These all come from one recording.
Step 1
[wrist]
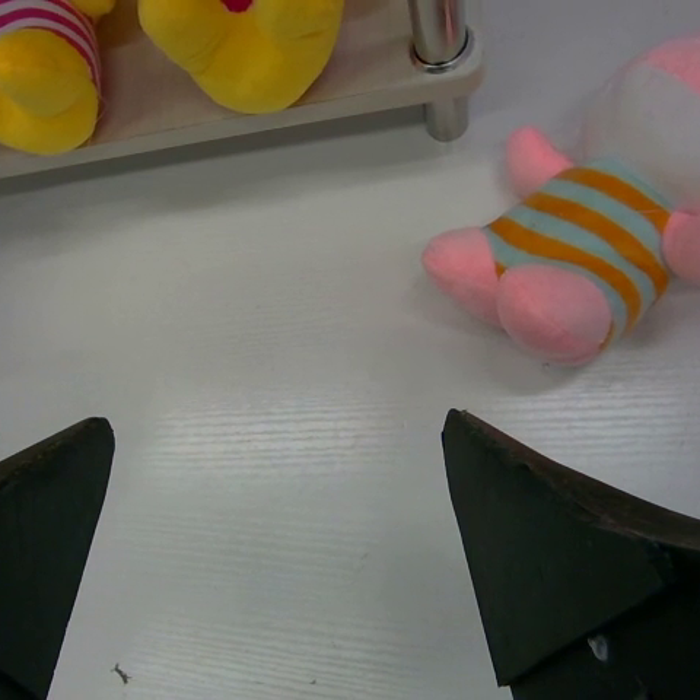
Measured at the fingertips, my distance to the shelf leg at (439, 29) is 21.1 cm.
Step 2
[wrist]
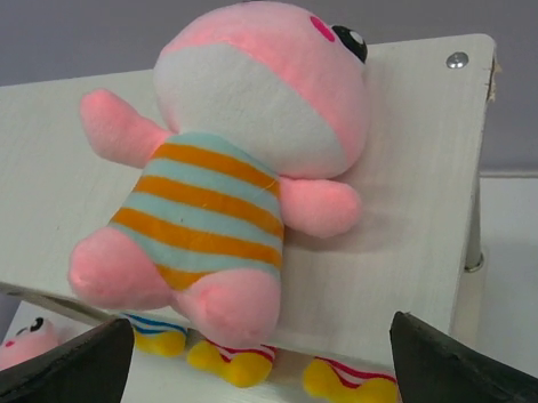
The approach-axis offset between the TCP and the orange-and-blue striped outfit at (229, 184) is 7.5 cm.
